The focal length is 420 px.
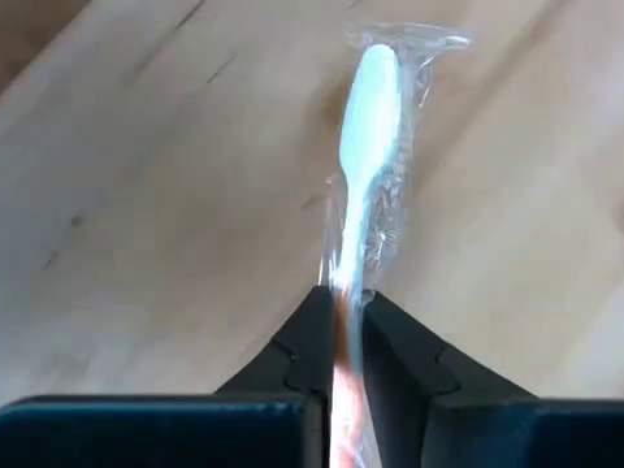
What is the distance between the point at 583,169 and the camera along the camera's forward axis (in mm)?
143

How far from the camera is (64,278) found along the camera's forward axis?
0.334ft

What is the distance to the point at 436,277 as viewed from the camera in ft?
0.433

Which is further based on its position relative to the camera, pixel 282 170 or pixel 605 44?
pixel 605 44

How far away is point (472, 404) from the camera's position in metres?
0.045

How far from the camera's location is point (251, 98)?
0.357 ft

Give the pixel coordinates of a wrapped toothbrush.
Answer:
(369, 117)

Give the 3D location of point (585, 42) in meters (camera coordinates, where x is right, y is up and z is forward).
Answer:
(0.088, 0.062, 0.136)

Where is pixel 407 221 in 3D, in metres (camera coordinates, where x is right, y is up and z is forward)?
(0.029, 0.004, 0.127)

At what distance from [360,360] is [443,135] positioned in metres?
0.073

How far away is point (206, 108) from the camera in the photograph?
0.348 feet

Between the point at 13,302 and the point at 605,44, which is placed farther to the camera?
the point at 605,44

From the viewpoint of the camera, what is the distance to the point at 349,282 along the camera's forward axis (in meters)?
0.111

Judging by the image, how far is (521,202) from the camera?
0.137m

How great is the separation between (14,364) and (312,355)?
0.082 meters

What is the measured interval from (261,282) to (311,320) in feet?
0.118

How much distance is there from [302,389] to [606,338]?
149mm
